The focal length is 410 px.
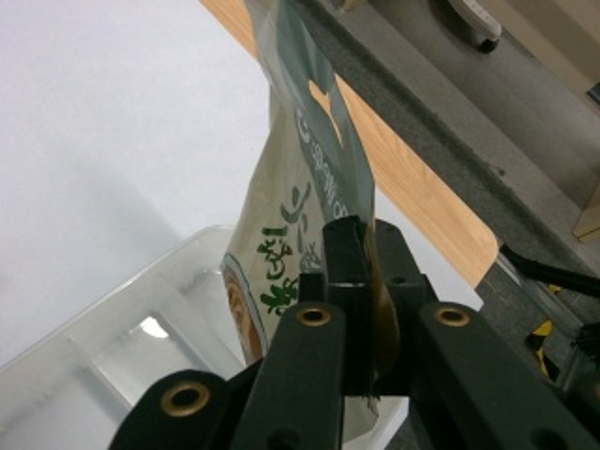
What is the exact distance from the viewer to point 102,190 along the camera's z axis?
0.297 metres

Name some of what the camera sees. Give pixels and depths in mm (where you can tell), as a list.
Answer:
- clear box (113, 345)
- pouch (291, 225): 147 mm

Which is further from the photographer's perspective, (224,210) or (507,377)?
(224,210)

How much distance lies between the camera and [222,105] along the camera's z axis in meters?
0.360

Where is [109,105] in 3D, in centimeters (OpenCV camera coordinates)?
(-14.9, -9.4, 32.7)

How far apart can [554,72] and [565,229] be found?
53.2 centimetres

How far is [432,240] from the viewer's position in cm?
39.1

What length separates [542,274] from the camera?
114.6 cm

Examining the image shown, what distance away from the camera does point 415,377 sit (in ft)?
0.249

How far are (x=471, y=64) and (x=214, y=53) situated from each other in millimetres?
1487

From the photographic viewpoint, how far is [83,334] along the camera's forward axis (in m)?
0.239

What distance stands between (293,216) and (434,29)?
1.735 meters

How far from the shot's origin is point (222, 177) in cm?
33.0

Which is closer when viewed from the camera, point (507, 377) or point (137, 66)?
point (507, 377)

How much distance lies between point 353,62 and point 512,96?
2.265ft

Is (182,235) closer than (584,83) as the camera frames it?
Yes

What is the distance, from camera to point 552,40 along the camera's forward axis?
108.4 centimetres

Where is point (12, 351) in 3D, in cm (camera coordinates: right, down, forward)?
(-16.4, 7.3, 24.1)
